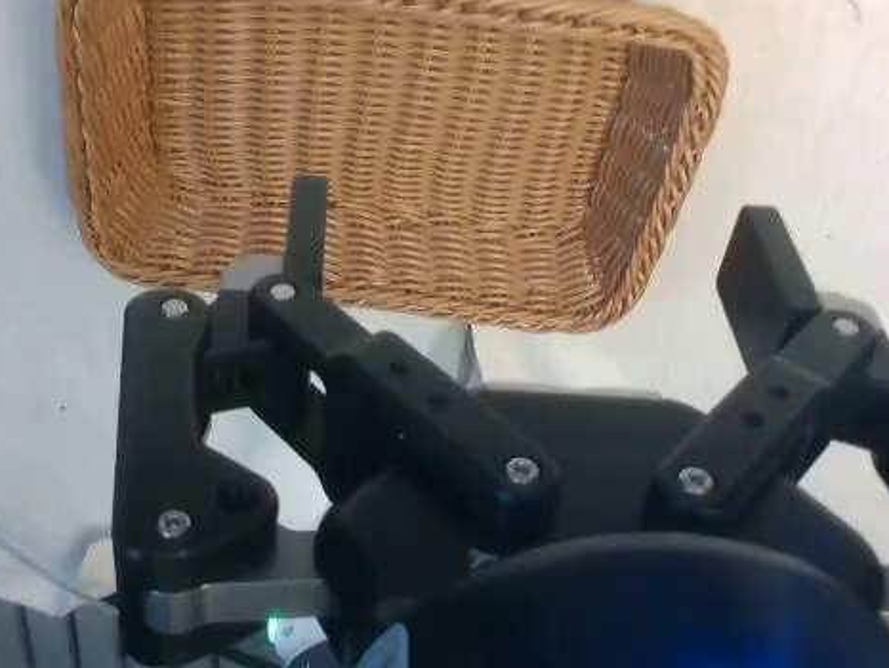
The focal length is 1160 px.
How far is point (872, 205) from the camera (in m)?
0.644
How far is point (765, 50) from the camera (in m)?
0.578
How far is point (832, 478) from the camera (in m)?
0.808
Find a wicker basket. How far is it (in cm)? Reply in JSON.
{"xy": [506, 134], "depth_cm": 60.3}
